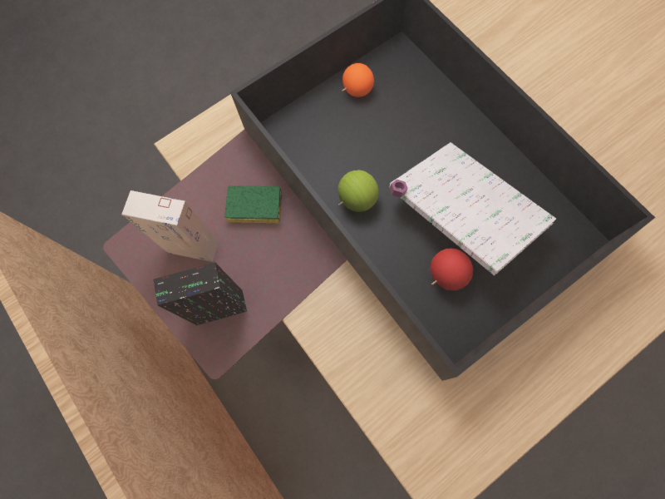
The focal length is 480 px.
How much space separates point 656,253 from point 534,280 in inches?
8.86

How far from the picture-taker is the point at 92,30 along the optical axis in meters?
1.839

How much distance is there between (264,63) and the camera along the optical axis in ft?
5.779

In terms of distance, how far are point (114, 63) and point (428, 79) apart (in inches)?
52.58

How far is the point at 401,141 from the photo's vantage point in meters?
0.934

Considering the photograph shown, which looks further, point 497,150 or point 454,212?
point 497,150

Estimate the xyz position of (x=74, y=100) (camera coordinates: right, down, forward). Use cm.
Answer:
(-93.3, -53.9, 174.6)

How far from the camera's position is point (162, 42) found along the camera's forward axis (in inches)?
71.20

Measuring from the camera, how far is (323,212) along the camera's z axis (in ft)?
2.571

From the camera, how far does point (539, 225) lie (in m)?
0.796

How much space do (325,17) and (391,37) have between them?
92.6 centimetres

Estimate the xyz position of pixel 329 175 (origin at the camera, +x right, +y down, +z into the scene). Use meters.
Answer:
(-0.006, -0.140, 0.918)

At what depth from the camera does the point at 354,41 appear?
938mm

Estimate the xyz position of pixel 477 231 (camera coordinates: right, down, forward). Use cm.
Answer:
(23.6, -2.9, 78.5)

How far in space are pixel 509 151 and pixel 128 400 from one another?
82.2cm

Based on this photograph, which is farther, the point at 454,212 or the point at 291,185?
the point at 291,185

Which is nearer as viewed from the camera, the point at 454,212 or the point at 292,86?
the point at 454,212

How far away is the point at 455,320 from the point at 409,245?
15.3 cm

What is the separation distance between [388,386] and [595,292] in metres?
0.395

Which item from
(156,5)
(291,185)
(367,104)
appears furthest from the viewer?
(156,5)

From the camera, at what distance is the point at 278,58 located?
1766 millimetres

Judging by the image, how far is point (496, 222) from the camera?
797mm

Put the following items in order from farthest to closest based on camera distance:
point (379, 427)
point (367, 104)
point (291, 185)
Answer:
point (367, 104), point (291, 185), point (379, 427)
